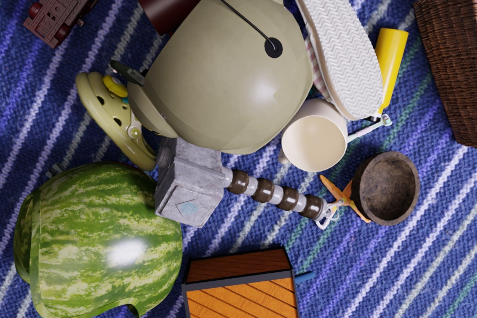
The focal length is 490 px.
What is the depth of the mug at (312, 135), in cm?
77.3
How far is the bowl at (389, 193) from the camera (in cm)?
81.1
